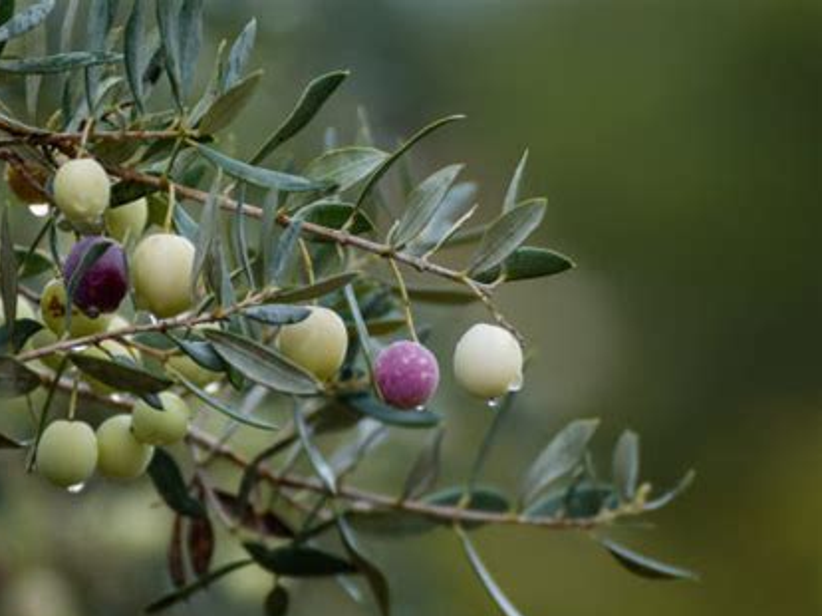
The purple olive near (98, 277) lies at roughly 23.2 inches from the camera.
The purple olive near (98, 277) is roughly 0.6 inches across.
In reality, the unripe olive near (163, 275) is 0.5 inches wide.
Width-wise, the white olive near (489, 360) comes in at 0.7 inches.
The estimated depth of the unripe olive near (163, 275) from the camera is 23.3 inches.
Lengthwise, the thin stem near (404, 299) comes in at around 0.8 inches.
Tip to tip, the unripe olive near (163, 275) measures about 0.7 inches.
